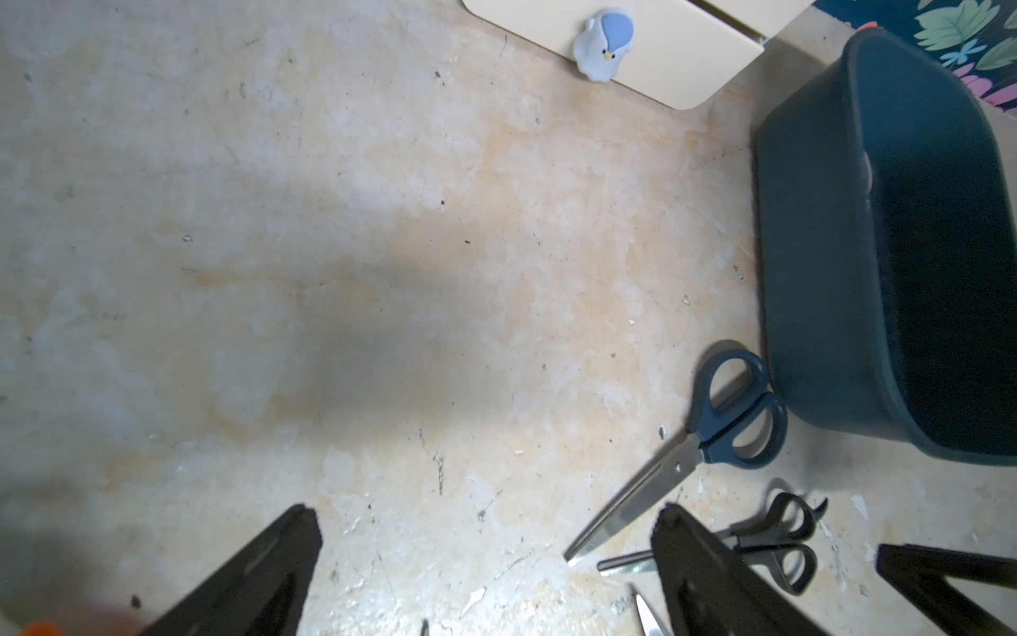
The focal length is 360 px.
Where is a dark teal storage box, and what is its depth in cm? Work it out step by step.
Pixel: (853, 334)
Opposite edges: (878, 29), (897, 439)
Apparent size = sqrt((897 - 878)^2 + (439 - 29)^2) = 410 px
Physical size: about 23.4 cm
Distance from the camera = focal length * physical size / apparent size = 360 * 23.4 / 410 = 20.5 cm
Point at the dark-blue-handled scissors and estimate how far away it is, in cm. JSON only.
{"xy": [715, 427], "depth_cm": 20.5}
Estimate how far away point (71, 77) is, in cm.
14.2
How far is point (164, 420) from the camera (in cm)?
13.5
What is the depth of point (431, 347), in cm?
17.1
